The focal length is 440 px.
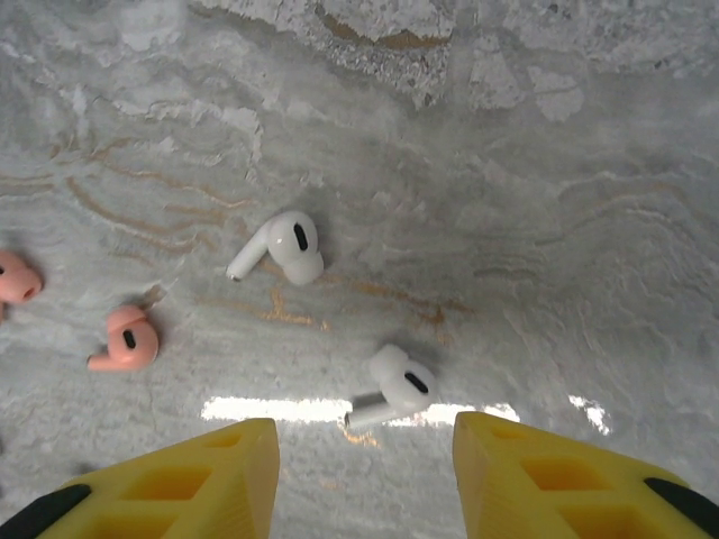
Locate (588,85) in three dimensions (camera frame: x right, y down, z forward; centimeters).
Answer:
(6.0, -4.9, 11.6)

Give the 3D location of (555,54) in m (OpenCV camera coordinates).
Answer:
(0.052, -0.058, 0.116)

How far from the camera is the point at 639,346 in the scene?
0.123 metres

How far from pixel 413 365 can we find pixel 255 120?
89mm

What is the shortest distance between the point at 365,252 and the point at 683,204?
0.087m

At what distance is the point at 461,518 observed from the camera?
5.60 inches

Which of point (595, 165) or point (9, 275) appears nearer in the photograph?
point (595, 165)

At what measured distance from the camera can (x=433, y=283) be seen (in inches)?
5.21

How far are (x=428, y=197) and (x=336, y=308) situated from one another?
4.5 cm

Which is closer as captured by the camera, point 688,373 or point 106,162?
point 688,373

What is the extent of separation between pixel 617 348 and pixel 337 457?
9.4 cm

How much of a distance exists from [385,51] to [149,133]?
0.081 m

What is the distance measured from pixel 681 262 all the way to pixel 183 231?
150 mm

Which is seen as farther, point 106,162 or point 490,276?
point 106,162

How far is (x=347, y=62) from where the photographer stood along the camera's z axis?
128 mm

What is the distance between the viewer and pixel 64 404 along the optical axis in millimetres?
169

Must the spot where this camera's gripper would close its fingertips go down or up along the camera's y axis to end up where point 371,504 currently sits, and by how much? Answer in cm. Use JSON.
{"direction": "down", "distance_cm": 4.5}

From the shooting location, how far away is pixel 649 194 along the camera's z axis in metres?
0.117

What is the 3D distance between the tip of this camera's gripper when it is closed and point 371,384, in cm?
4.8

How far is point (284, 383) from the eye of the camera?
14.8 cm

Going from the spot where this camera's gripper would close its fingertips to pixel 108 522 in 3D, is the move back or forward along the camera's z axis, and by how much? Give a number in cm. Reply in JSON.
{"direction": "back", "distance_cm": 3.5}

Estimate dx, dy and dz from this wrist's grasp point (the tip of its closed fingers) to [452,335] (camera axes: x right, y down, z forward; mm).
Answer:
(27, -16, 40)

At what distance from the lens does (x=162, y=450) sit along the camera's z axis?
7.5 cm

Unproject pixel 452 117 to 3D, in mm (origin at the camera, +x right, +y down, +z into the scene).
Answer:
(26, -43, 124)

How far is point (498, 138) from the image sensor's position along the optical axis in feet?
0.401
